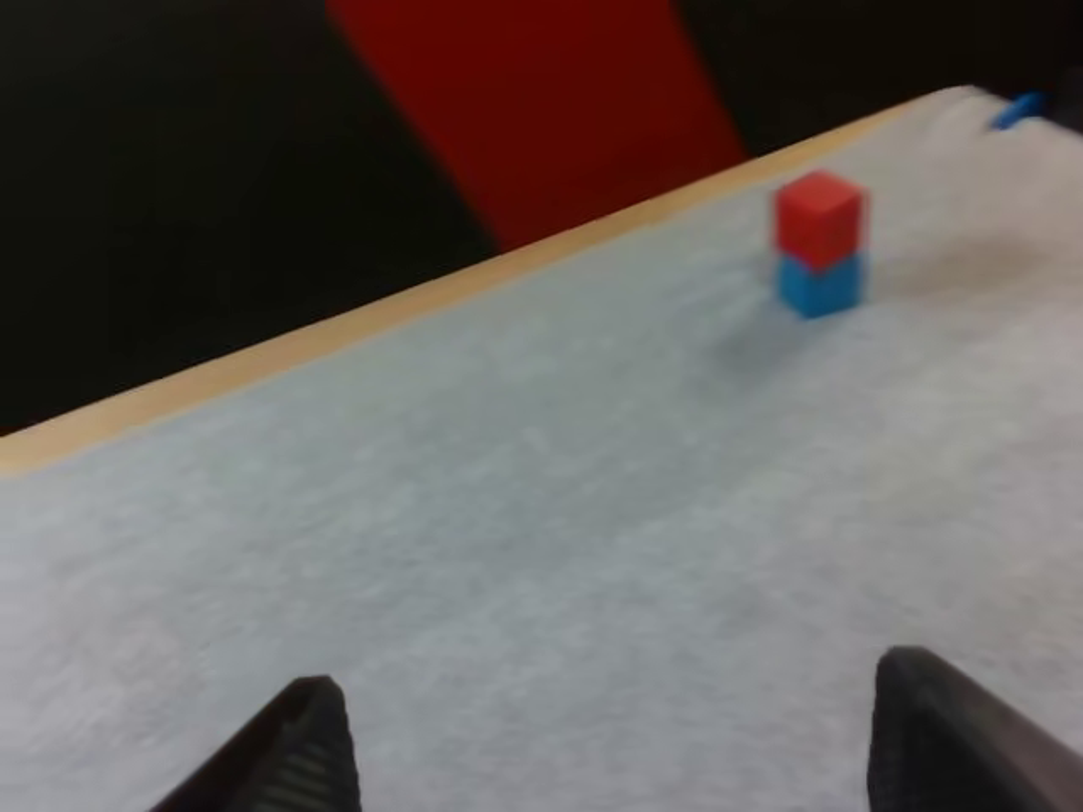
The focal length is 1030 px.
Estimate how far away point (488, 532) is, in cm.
53.7
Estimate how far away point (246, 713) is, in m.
0.470
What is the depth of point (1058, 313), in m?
0.627
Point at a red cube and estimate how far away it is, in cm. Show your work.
Pixel: (818, 207)
Endpoints: (820, 171), (820, 271)
Size in the image = 271 - 171 = 100 px
True size ≈ 6.1 cm
Distance = focal length · true size / size in the image = 1030 · 6.1 / 100 = 62.8 cm
